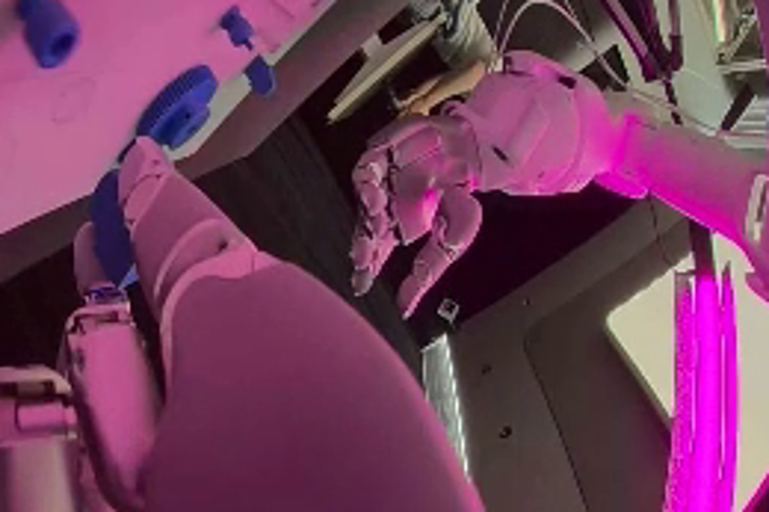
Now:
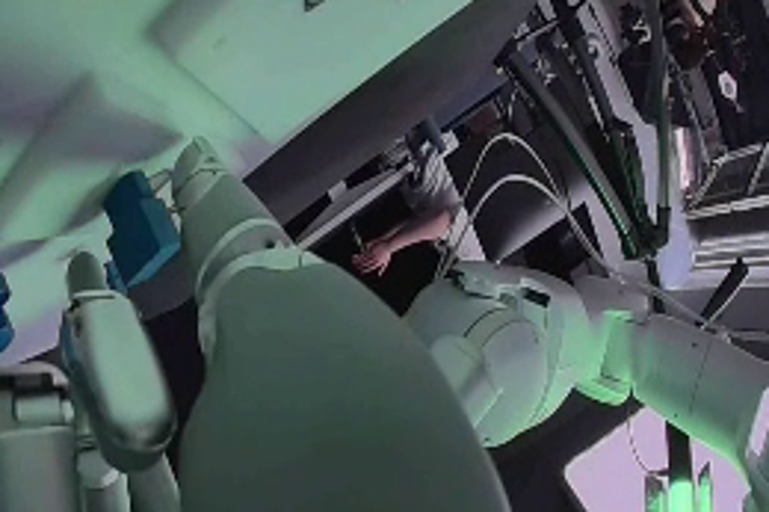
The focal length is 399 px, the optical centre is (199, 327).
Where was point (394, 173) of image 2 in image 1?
[428, 24]
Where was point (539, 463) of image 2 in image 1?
[586, 312]
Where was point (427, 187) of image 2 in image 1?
[460, 38]
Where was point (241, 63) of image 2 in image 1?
out of view
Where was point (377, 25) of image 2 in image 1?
out of view
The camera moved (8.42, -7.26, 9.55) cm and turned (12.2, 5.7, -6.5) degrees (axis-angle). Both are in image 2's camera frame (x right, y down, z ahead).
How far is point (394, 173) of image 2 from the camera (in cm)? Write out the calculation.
Same point in image 1: (428, 24)
Lens distortion: too large to triangulate
Estimated depth ≈ 130.5 cm
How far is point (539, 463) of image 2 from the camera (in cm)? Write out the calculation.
Same point in image 1: (586, 312)
Lens distortion: too large to triangulate
Estimated depth ≈ 175.3 cm
